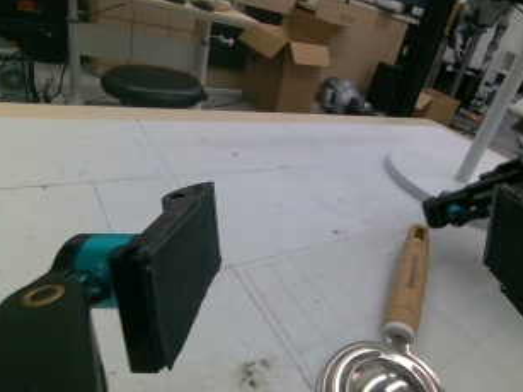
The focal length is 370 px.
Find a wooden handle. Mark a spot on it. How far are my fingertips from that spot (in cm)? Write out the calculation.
Where the fingertips would meet: pixel (348, 211), depth ≈ 11.4 cm
Wooden handle: pixel (401, 328), depth ≈ 22.9 cm
Ahead = object depth - fingertip depth = 22.9 - 11.4 = 11.5 cm
Right of the fingertips ≈ 4.3 cm
Down from the fingertips ≈ 8.0 cm
Total distance = sqrt(ahead^2 + right^2 + down^2) = sqrt(11.5^2 + 4.3^2 + 8.0^2) = 14.7 cm
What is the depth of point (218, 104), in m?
2.47
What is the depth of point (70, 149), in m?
0.34
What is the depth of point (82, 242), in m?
0.07
